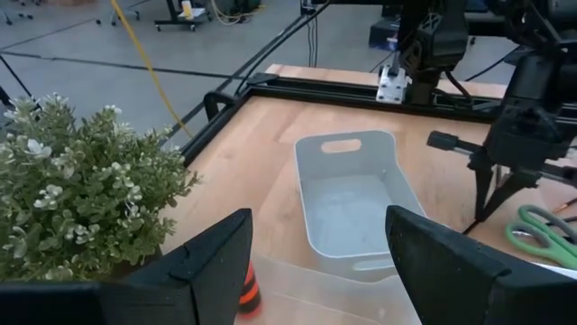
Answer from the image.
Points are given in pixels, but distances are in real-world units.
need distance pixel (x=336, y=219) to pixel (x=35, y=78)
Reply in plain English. That's roughly 422.3 cm.
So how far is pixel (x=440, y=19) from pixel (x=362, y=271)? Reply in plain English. Somewhere around 42.4 cm.
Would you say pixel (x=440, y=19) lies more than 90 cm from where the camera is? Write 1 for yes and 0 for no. 0
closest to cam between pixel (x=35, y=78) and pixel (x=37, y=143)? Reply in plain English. That's pixel (x=37, y=143).
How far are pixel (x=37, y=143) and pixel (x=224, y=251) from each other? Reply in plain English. About 21.3 cm.
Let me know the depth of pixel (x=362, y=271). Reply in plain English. I'd say 28.4 cm.
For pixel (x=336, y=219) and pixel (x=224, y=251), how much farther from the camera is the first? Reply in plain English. It's 32.6 cm deeper.
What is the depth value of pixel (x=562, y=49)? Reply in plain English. Maybe 28.9 cm.
